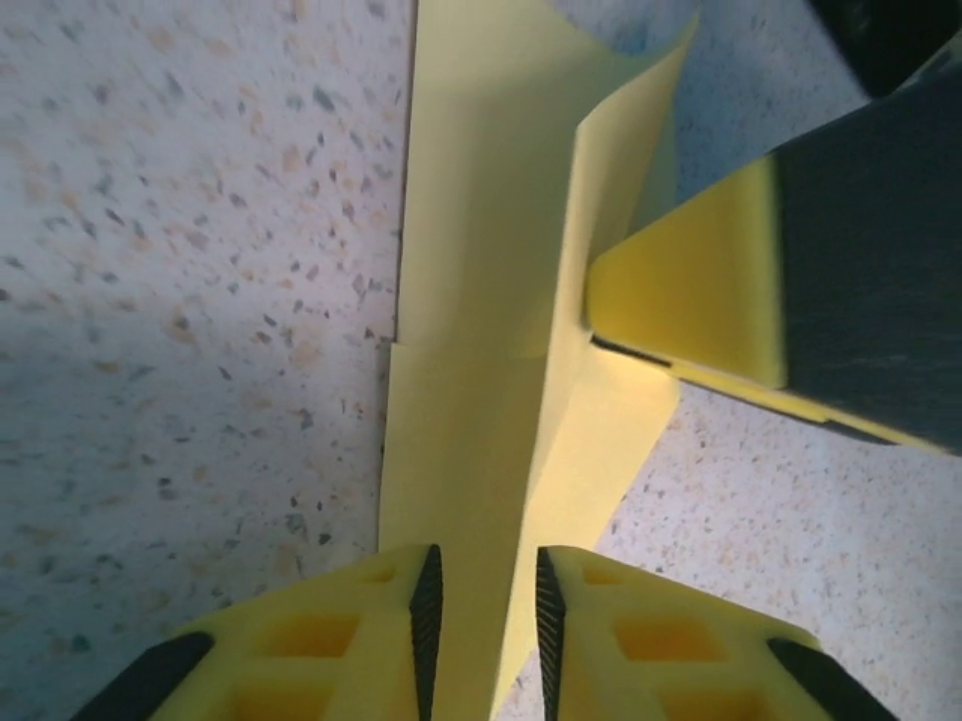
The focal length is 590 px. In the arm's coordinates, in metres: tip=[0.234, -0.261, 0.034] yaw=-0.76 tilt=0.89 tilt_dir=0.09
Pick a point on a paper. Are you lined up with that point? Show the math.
Paper: at (522, 428)
Spot straight below the gripper: (407, 552)
Offset right in the image: about 0.025 m
Offset up in the image: about 0.024 m
Image right, in the arm's axes = (cos(yaw), sin(yaw)) = (cos(-0.76), sin(-0.76)) = (0.725, -0.689)
Image up, in the arm's axes = (-sin(yaw), cos(yaw)) = (0.689, 0.725)
Move = offset right * image right + offset up * image up = 0.025 * (0.725, -0.689) + 0.024 * (0.689, 0.725) = (0.035, 0.000) m
Target = tip + move = (0.234, -0.261) + (0.035, 0.000) = (0.269, -0.261) m
Distance to move = sqrt(0.035^2 + 0.000^2) = 0.035 m
Lined up (within 0.02 m)? 0.035 >= 0.02, so no
